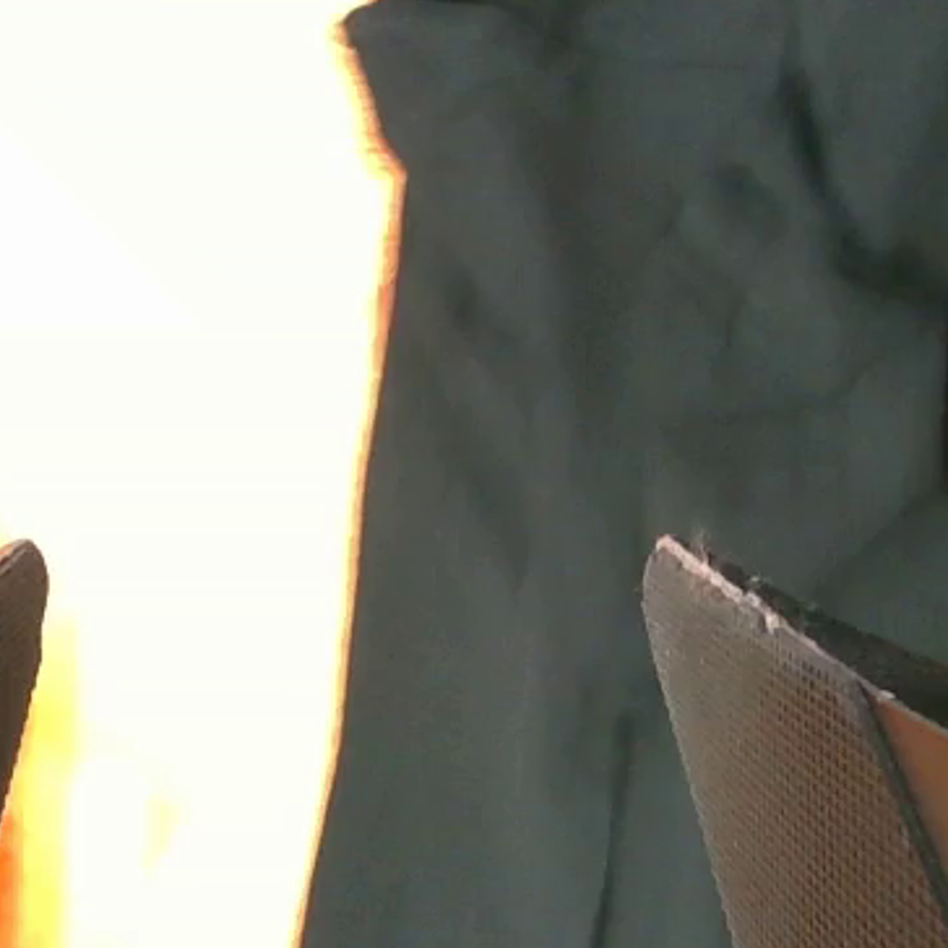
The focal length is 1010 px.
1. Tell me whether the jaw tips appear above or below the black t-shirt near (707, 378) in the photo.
below
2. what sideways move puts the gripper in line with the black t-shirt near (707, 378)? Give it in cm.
11.2 centimetres to the right
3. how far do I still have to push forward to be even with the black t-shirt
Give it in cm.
13.8 centimetres
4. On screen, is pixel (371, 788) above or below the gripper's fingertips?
below
